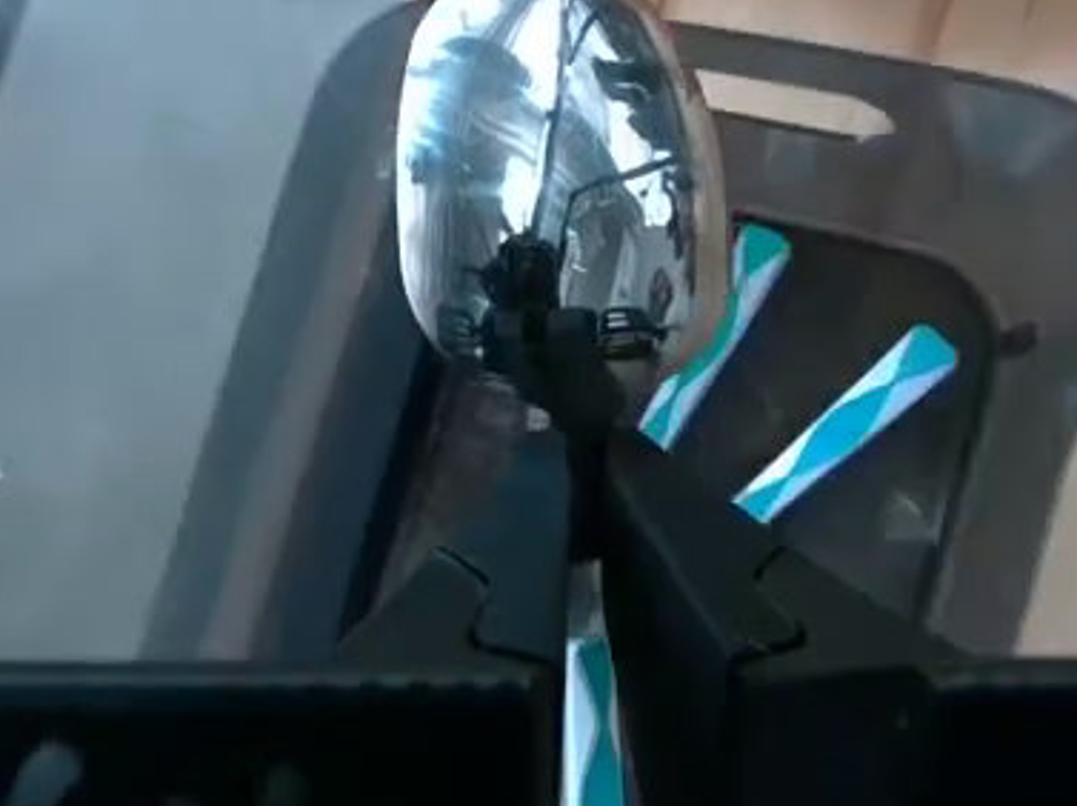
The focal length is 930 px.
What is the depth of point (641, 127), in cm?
9.7
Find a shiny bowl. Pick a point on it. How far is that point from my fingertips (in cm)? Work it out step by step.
Where the fingertips would meet: pixel (589, 476), depth ≈ 11.0 cm
Shiny bowl: pixel (555, 158), depth ≈ 9.7 cm
Forward = object depth − fingertip depth = 9.7 − 11.0 = -1.3 cm
Right of the fingertips ≈ -0.5 cm
Down from the fingertips ≈ -3.5 cm
Total distance = √(forward² + right² + down²) = √((-1.3)² + (-0.5)² + (-3.5)²) = 3.8 cm
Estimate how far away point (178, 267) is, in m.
1.31
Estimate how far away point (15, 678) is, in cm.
3.4
